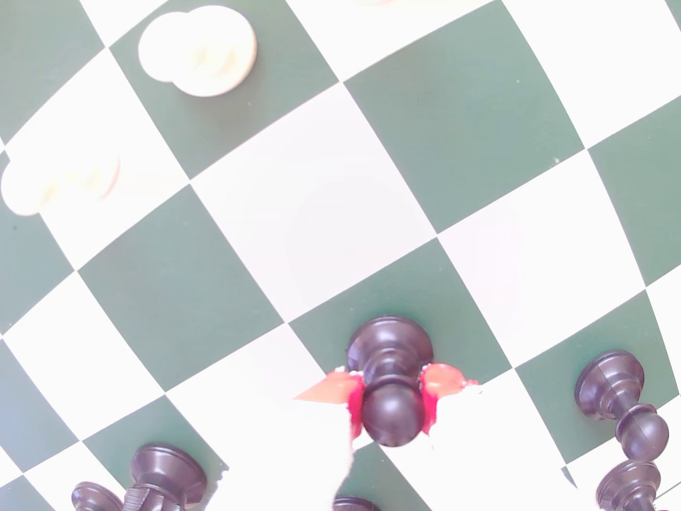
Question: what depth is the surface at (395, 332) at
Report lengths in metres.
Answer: 0.116m

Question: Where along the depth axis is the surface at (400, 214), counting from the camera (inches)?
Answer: 4.5in

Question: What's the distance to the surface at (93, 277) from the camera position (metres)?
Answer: 0.123m

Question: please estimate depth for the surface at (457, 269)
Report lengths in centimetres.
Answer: 11.8cm

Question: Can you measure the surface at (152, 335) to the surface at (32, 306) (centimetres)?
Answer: 3.5cm

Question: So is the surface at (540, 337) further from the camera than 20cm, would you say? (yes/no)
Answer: no

